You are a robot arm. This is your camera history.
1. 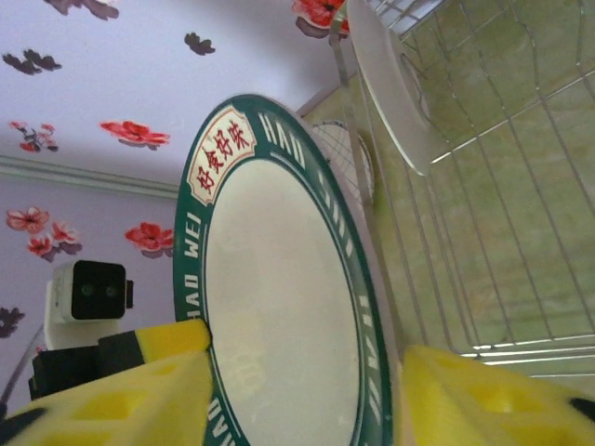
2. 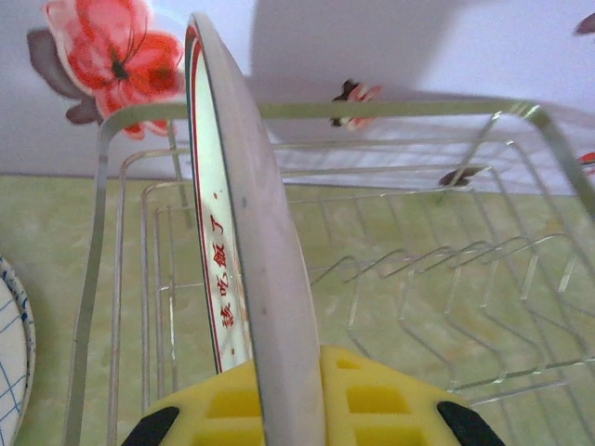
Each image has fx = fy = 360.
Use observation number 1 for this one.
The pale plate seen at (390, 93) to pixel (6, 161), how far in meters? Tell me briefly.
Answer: Roughly 0.768 m.
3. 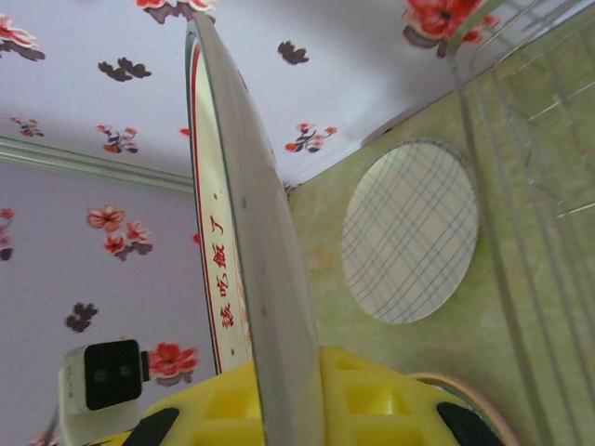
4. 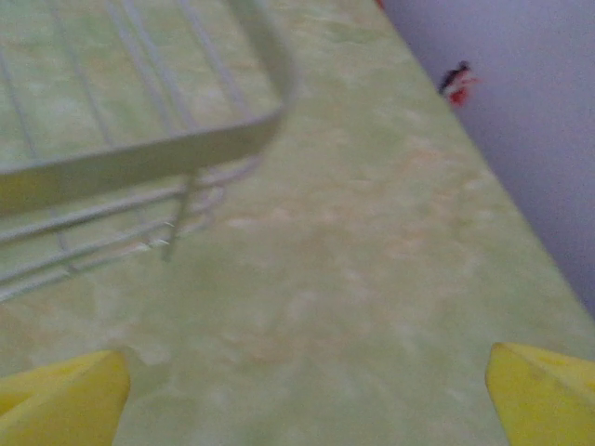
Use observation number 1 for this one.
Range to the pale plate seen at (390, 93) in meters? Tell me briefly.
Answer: About 0.291 m from the camera.
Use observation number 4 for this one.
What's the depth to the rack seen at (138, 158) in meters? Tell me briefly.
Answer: Estimated at 0.075 m.
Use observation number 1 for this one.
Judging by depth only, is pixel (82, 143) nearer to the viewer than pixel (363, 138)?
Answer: no
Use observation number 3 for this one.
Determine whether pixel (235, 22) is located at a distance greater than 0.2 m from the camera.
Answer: yes
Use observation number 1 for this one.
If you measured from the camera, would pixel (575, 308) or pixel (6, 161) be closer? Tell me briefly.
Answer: That's pixel (575, 308).
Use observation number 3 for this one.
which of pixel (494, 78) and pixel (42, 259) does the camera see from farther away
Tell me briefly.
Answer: Pixel (42, 259) is farther.
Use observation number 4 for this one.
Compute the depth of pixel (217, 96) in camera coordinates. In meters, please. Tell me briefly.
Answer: I'd say 0.235 m.
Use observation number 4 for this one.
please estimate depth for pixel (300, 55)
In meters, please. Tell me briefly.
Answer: 0.280 m.
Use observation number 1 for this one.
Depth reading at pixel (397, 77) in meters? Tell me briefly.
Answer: 0.300 m from the camera.
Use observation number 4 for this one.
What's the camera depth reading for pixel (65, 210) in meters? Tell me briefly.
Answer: Depth: 0.172 m.
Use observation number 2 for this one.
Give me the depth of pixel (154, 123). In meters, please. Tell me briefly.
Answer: Roughly 0.260 m from the viewpoint.
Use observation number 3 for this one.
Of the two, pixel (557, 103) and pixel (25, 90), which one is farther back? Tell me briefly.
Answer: Pixel (25, 90) is farther.
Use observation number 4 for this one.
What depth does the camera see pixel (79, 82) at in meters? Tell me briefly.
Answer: Close to 0.208 m.
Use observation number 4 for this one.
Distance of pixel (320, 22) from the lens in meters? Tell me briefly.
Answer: Looks like 0.309 m.
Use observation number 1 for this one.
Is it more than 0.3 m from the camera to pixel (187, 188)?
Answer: no
